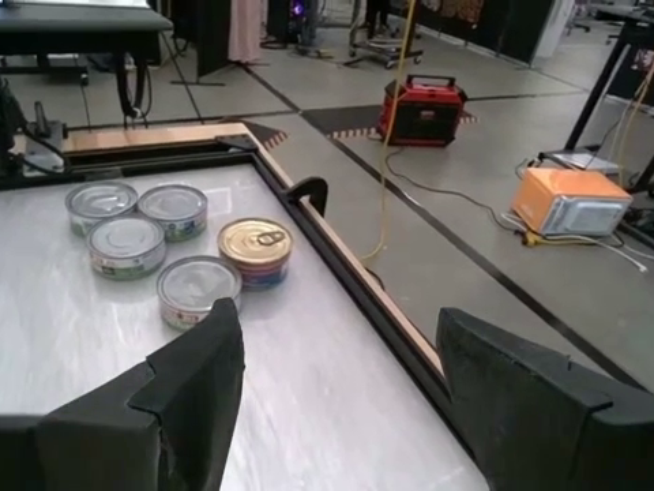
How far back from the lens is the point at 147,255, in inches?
about 19.0 inches
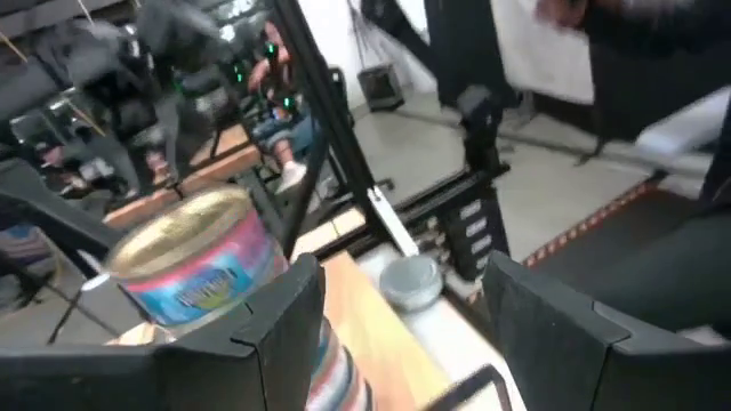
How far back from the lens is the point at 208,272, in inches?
about 7.5 inches
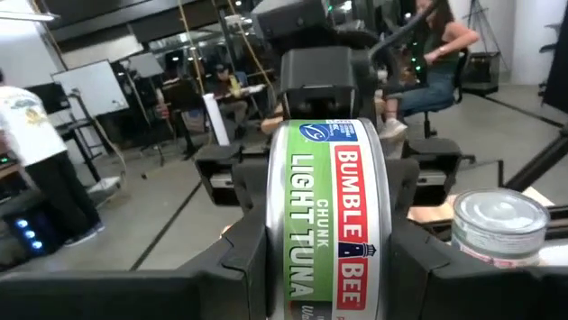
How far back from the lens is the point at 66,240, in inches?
about 119.2 inches
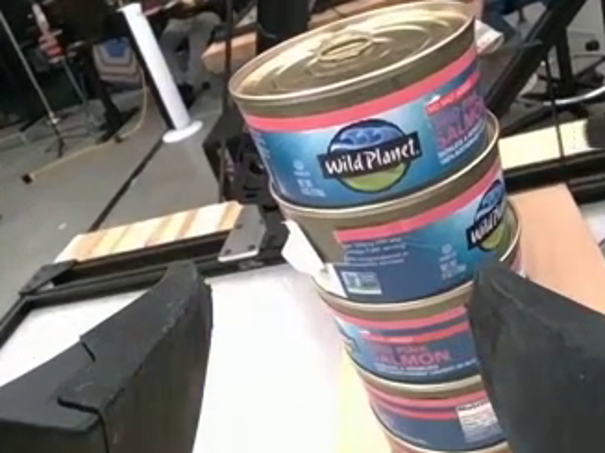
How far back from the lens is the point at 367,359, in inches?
about 7.4 inches
